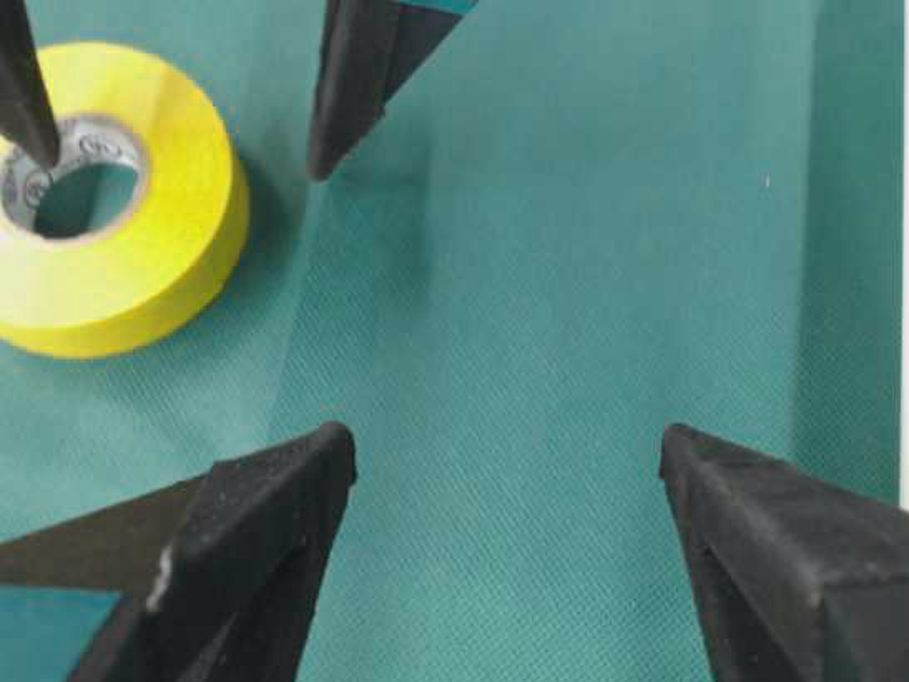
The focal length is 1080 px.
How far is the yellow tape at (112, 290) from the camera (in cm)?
26.0
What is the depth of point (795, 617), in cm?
10.0
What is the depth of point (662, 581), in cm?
23.7
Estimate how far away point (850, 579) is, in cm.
9.2
